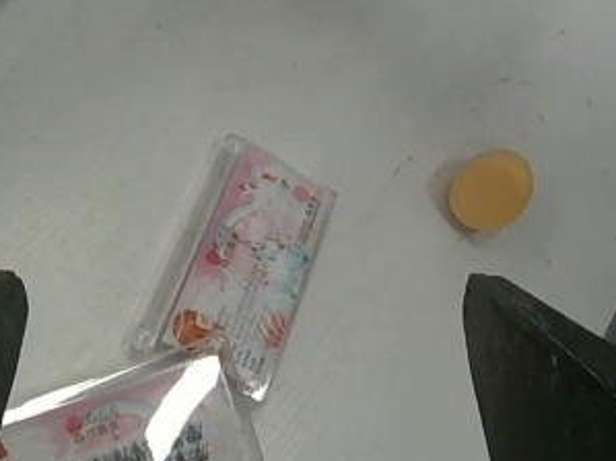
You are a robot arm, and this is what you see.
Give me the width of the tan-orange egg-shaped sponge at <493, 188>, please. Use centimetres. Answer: Approximately 5 centimetres.
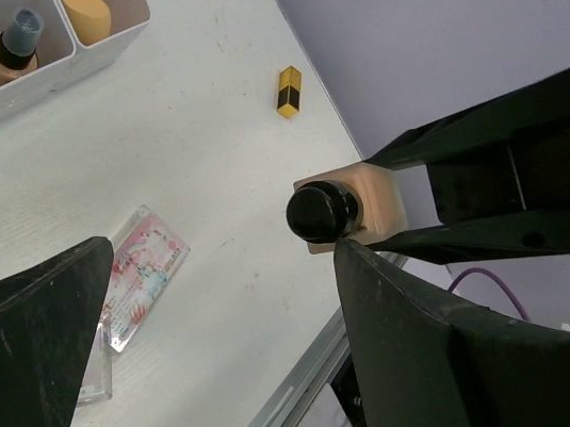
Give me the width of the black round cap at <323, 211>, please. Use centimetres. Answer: Approximately 3 centimetres.
